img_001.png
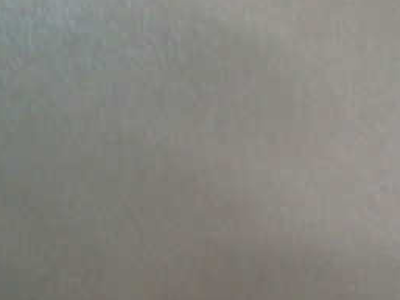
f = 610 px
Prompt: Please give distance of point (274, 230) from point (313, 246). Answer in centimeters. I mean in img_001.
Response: Approx. 1.0 centimetres

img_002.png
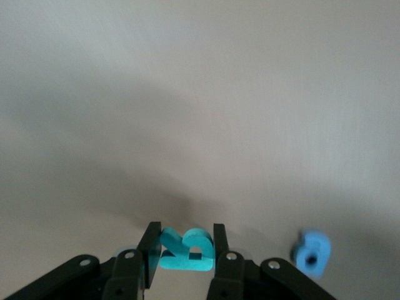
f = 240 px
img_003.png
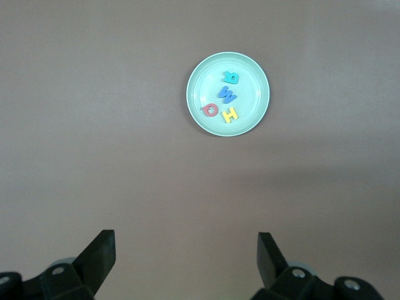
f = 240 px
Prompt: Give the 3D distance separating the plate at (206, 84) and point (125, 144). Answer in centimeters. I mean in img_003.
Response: Approx. 25.7 centimetres

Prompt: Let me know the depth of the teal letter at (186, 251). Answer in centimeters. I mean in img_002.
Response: Approx. 14.8 centimetres

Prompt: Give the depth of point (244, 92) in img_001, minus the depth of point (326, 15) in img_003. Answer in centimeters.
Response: -43.6 centimetres

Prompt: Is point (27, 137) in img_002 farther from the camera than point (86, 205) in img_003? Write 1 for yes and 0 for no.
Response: 0

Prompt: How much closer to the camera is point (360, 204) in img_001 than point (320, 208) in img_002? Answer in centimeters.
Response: 5.7 centimetres

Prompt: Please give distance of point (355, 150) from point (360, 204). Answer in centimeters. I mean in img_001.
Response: Approx. 1.3 centimetres

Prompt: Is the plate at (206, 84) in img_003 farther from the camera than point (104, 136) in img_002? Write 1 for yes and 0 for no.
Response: 1

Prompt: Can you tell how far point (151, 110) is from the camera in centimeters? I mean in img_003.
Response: Approx. 61.3 centimetres

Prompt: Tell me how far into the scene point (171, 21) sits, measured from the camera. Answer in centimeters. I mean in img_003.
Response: Approx. 58.3 centimetres

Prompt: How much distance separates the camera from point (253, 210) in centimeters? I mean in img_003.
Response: Approx. 64.6 centimetres

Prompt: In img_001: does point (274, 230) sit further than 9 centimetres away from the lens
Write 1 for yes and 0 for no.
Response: 1

